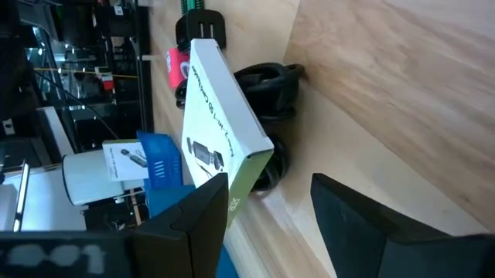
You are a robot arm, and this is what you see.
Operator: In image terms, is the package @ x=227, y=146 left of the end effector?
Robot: Yes
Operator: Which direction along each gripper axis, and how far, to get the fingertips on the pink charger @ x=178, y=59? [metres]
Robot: Left: 0.080 metres / up: 0.048 metres / forward: 0.161 metres
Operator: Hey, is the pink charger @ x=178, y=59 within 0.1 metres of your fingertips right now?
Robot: No
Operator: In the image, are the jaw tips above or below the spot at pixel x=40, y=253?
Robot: Above
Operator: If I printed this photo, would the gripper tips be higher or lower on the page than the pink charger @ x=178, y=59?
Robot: Lower
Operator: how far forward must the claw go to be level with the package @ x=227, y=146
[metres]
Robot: About 0.018 metres
